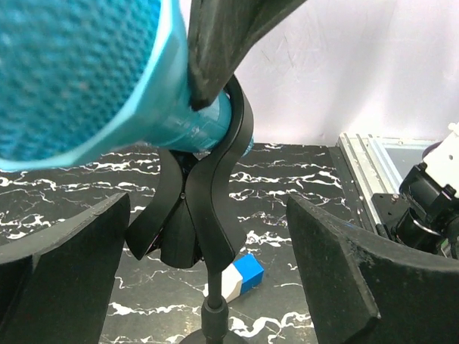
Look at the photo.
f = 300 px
> How far would the fingers have to move in a straight line to touch the microphone, in millimeters? Tell me briefly.
The distance from the fingertips to the microphone is 107 millimeters.
